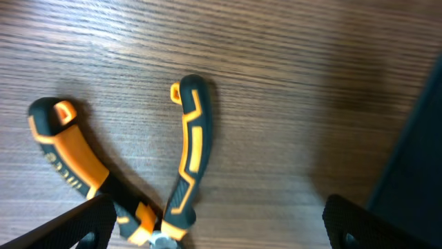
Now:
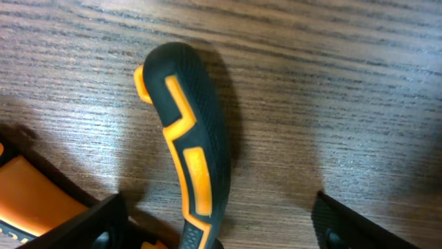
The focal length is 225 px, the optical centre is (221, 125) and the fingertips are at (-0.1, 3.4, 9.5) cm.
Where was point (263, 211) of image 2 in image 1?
[221, 178]
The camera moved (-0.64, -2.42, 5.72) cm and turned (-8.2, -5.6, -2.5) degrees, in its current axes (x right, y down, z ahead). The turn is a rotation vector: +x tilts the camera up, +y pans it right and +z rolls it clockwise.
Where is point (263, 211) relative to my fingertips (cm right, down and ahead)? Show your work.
Match in image 1: (221, 178)
Lens distortion: small
With the camera's turn undone = (221, 178) rotated by (8.2, 5.6, 2.5) degrees = (241, 145)
Shift in y = 145 - 211 = -66 px
Pixels from centre = 145 - 125 = 20 px
Depth = (focal length * move down - pixels from centre * move ahead) / shift = (225 * (-2.42) - 20 * 5.72) / (-66) = (-544.5 - 114.4) / (-66) = -658.9 / (-66) = 10.0 cm
Right of the camera = (x - centre x) * depth / focal length = (263 - 221) * 10.0 / 225 = 1.9 cm
Down from the camera = (y - centre y) * depth / focal length = (211 - 125) * 10.0 / 225 = 3.8 cm
From the fingertips = (right, down, depth) - fingertips = (1.9, 3.8, 10.0) - (-0.1, 3.4, 9.5) = (2.0, 0.4, 0.5) cm
Between the fingers? yes
